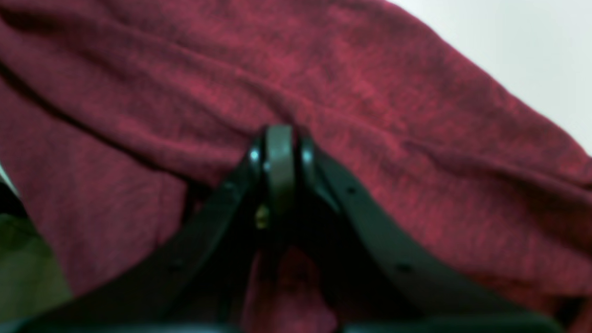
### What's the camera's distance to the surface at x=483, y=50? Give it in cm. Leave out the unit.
12.3

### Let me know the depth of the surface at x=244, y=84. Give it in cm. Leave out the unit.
13.0

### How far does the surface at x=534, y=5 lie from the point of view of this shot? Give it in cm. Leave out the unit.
12.0

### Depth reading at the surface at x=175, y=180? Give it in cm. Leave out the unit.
12.2

